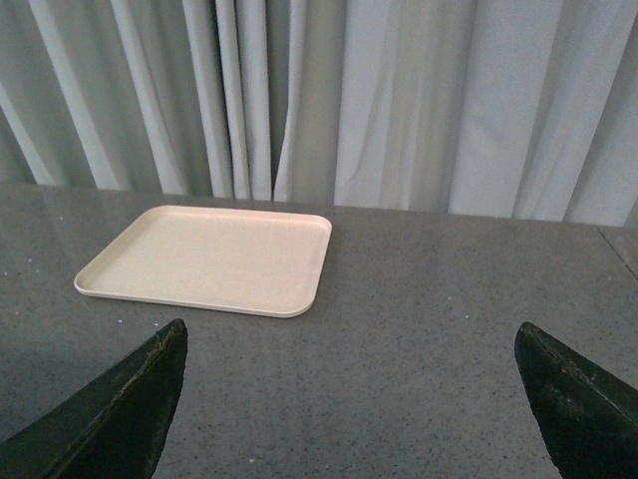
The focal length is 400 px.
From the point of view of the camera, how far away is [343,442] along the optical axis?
1.073ft

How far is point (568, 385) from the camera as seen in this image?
3.14 inches

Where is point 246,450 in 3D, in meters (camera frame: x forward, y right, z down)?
(0.322, -0.059, 0.168)

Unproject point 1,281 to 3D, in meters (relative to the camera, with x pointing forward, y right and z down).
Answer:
(0.508, -0.411, 0.049)

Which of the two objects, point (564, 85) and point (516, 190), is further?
point (516, 190)

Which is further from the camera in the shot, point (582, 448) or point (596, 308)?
point (596, 308)

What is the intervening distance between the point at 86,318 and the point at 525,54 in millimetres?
617

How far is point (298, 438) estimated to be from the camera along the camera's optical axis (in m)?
0.331

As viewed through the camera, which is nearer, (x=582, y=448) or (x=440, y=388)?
(x=582, y=448)

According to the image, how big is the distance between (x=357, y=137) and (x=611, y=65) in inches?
12.70

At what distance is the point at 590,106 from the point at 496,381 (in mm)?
380

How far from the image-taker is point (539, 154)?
567 millimetres

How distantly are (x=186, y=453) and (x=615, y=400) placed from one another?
0.329 m

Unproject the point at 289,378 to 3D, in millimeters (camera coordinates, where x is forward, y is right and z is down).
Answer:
(383, -29, 130)

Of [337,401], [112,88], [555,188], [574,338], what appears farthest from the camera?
[112,88]

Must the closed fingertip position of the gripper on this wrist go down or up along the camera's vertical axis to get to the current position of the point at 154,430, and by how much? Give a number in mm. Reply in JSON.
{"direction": "down", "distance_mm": 17}

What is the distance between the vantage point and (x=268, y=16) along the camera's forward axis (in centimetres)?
54.3

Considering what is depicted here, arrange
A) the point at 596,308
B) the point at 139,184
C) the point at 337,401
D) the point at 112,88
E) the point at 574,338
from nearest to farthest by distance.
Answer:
the point at 337,401, the point at 574,338, the point at 596,308, the point at 112,88, the point at 139,184

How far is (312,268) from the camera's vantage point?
1.739 ft

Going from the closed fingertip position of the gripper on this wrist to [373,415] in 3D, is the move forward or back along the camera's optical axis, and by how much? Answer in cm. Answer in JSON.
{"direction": "forward", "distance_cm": 24.8}

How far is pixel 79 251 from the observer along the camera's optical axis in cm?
57.0

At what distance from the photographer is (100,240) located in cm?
59.4

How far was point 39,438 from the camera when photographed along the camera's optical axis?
6.1cm

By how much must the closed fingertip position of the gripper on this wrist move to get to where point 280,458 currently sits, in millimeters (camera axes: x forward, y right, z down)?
(216, -39, 149)

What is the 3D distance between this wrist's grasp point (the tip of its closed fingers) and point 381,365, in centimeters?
31.5

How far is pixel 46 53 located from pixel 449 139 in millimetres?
661

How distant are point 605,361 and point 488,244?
0.224m
